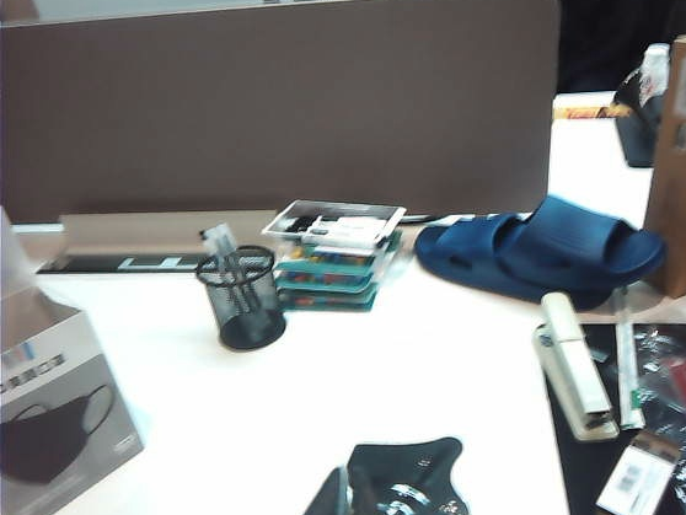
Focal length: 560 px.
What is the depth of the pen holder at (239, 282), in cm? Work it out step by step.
Real size ≈ 11.5 cm
Edge pixels: (231, 255), (263, 346)
Size in the image = √((263 - 231)² + (346 - 255)²) = 96 px
Depth = focal length · real size / size in the image = 560 · 11.5 / 96 = 67.1 cm
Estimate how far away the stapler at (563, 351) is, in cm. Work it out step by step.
Real size ≈ 15.2 cm
Edge pixels: (542, 298), (598, 440)
Size in the image = √((598 - 542)² + (440 - 298)²) = 153 px
Depth = focal length · real size / size in the image = 560 · 15.2 / 153 = 55.6 cm
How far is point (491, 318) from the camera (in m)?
0.681
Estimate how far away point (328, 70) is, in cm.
78.0
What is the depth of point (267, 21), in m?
0.753
